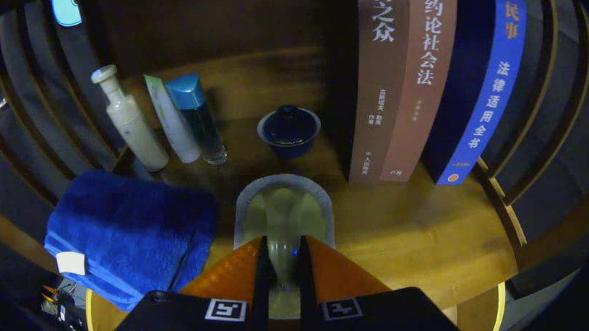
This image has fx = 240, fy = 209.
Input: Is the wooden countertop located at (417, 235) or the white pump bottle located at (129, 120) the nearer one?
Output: The wooden countertop.
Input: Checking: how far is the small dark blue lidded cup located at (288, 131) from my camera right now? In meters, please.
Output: 0.266 m.
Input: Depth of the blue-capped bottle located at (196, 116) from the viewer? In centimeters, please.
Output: 24.5 cm.
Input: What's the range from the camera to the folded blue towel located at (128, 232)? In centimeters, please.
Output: 16.8 cm.
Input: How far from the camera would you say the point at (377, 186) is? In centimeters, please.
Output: 25.9 cm.
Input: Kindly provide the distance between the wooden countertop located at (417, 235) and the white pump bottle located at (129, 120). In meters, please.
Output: 0.365 m.
